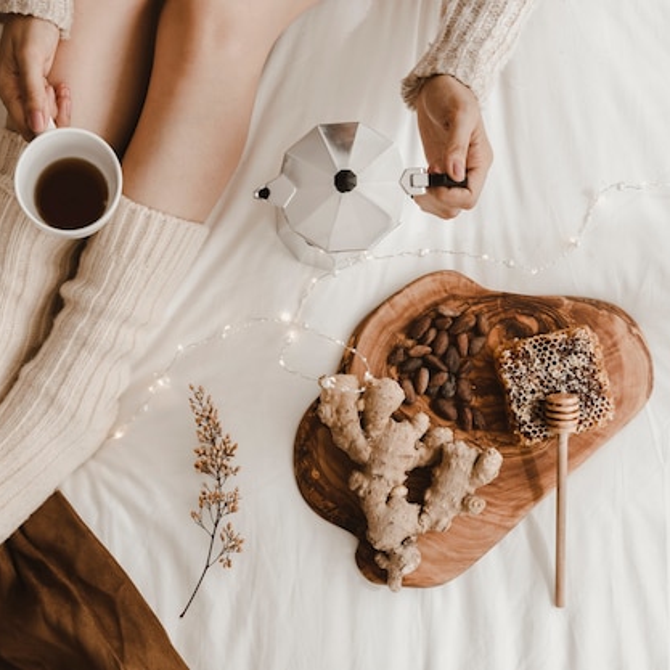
how far between the honeycomb piece at (553, 376) and the dried flower sprig at (216, 490)
Measure in inches. Return JSON. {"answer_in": 11.3}
What's the z-distance of the ginger root from the camera? Measure in inches. Return JSON. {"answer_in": 31.1}
Could you work out the distance between the spot at (28, 503) and the wooden honey dipper at (563, 428)? Measure in inches. Return JSON. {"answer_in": 17.2}
